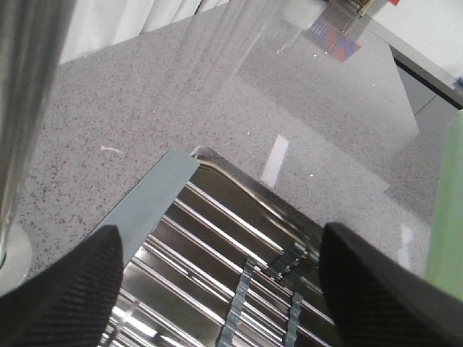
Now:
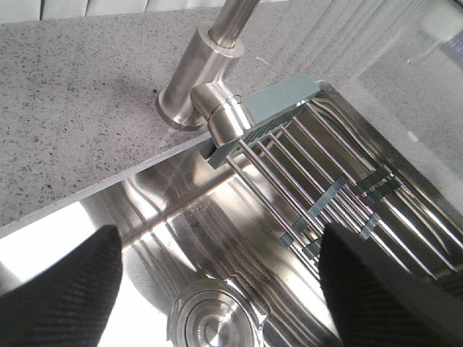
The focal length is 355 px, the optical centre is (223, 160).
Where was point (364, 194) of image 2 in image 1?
[279, 276]
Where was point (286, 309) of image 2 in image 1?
out of view
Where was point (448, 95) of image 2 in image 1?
[329, 105]
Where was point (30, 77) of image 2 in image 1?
out of view
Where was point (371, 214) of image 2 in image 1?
[291, 295]
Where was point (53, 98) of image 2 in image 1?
out of view
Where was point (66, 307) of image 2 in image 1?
on the gripper
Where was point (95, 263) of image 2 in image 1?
on the gripper
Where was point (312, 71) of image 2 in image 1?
[185, 136]
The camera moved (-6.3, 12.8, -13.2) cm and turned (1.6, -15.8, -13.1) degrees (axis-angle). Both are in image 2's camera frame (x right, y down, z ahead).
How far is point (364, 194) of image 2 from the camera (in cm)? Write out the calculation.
Same point in image 1: (279, 276)
Lens distortion: small
Without the rotation = (279, 276) rotated by (-1.6, 15.8, 13.1) degrees = (354, 319)
Disparity in y = 319 − 194 = 125 px
Pixels from centre = 319 − 160 = 159 px
Depth = (focal length × move down − pixels from centre × move ahead) ÷ disparity = (355 × 12.8 − 159 × (-13.2)) ÷ 125 = (4544 − (-2098.8)) ÷ 125 = 6642.8 ÷ 125 = 53.1 cm
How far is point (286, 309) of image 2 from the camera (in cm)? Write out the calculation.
Same point in image 1: out of view, so can't triangulate
Estimated depth ≈ 49.3 cm
